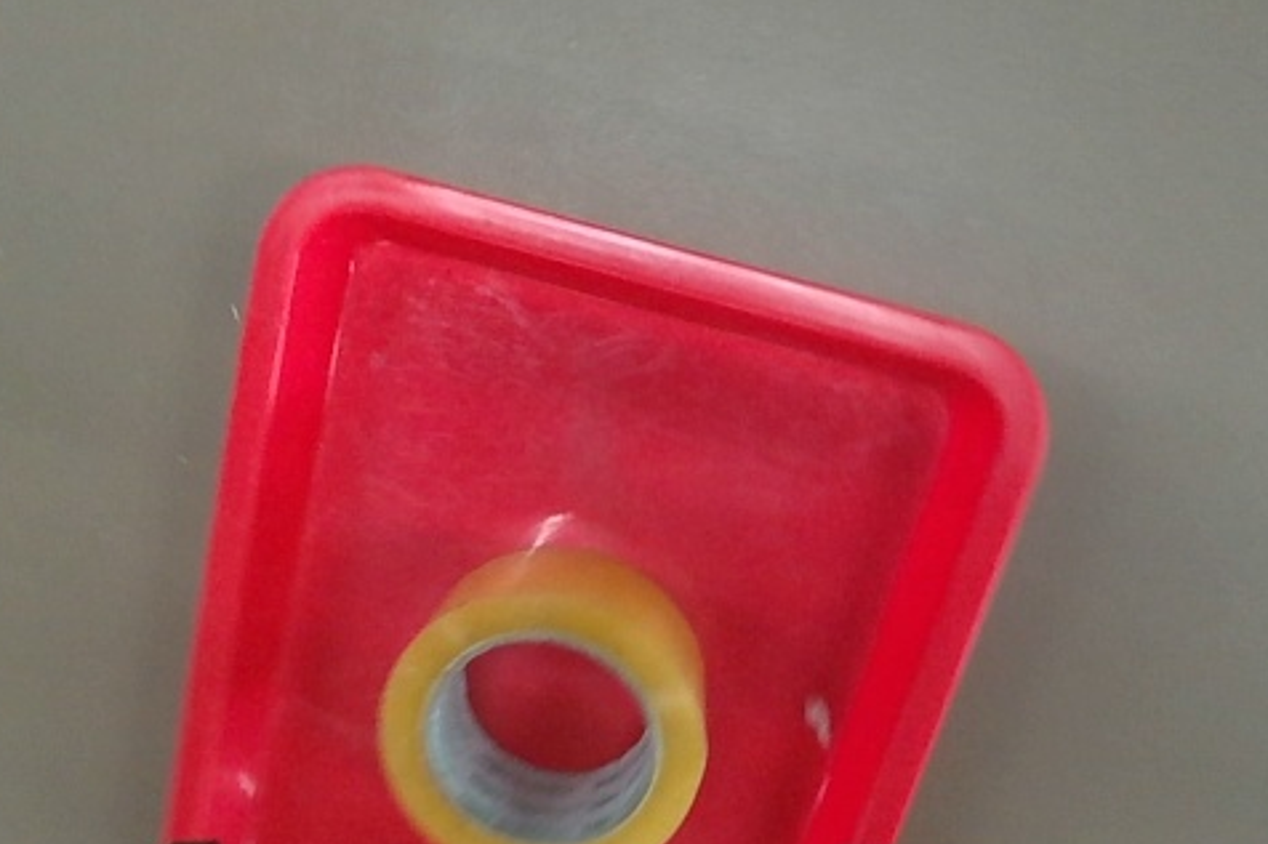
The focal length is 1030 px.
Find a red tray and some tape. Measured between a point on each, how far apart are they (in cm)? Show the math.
Red tray: pixel (478, 376), depth ≈ 37.1 cm
Tape: pixel (520, 821), depth ≈ 37.4 cm
Offset in the image plane ≈ 16.2 cm
Depth offset = 37.4 - 37.1 = 0.3 cm
Straight-line distance = √(offset in the image plane² + depth offset²) = √(16.2² + 0.3²) = 16.2 cm
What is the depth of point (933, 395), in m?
0.35
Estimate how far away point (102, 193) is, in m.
0.37
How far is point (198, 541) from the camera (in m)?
0.40
